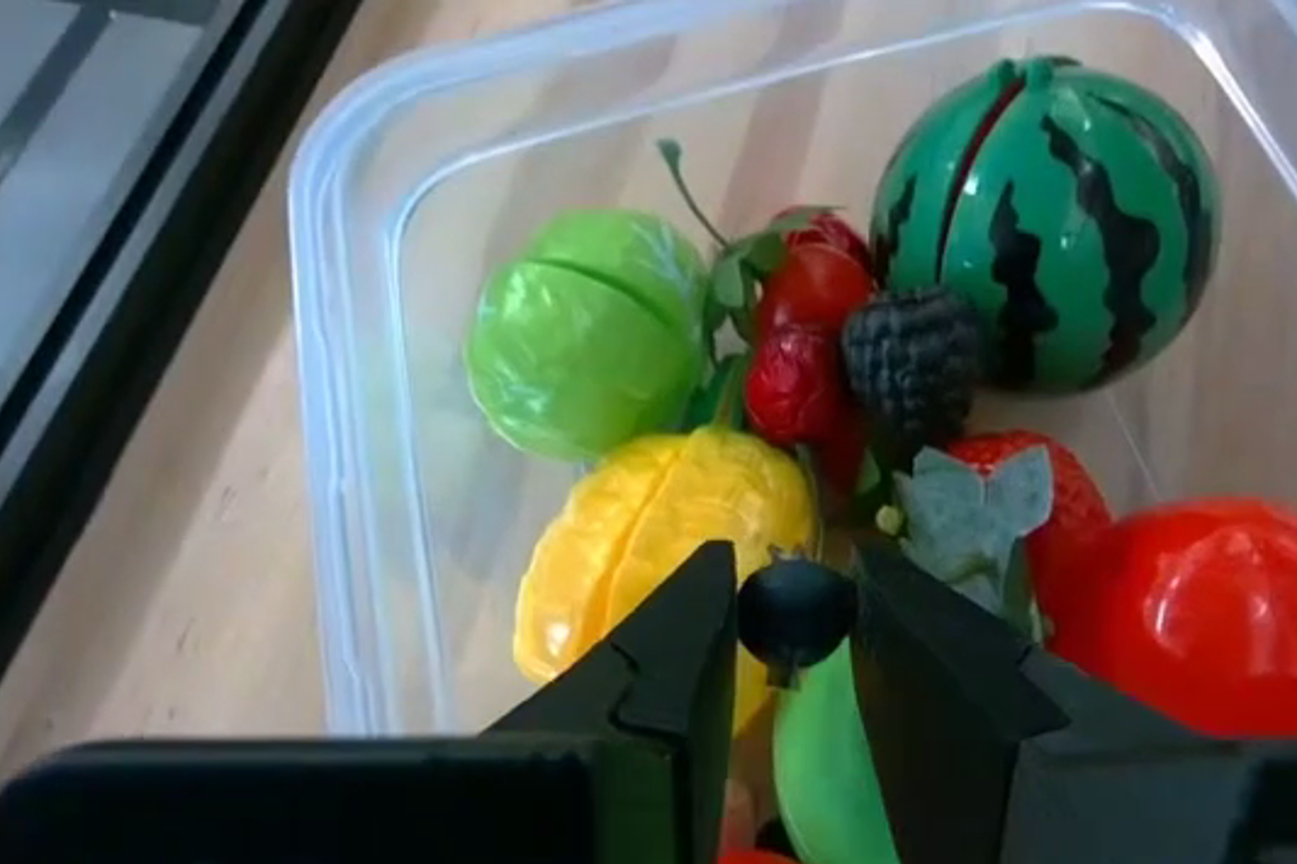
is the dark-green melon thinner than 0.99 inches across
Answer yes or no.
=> No
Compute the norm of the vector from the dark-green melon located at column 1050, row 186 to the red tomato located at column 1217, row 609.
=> Approximately 2.7 inches
